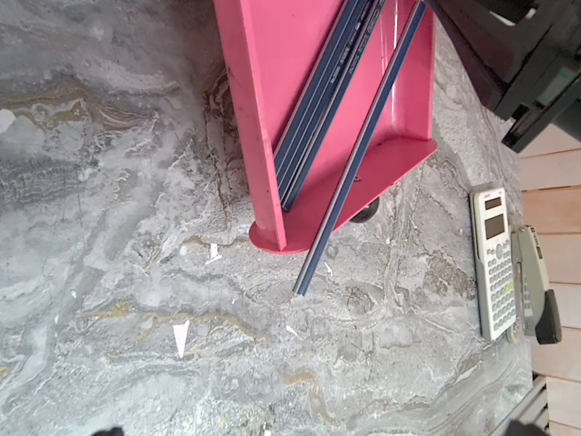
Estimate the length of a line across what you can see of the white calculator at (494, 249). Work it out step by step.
Actual size ≈ 17.1 cm
Edges: (488, 189), (503, 332)
Size in pixels = √((503 − 488)² + (332 − 189)²) = 144 px
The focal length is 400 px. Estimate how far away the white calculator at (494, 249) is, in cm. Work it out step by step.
Depth = focal length × actual size / size in pixels = 400 × 17.1 / 144 = 47.5 cm
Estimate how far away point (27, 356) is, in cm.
17.8
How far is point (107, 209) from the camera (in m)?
0.203
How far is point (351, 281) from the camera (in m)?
0.328
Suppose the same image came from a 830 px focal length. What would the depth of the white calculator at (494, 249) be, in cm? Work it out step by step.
Depth = focal length × actual size / size in pixels = 830 × 17.1 / 144 = 98.6 cm
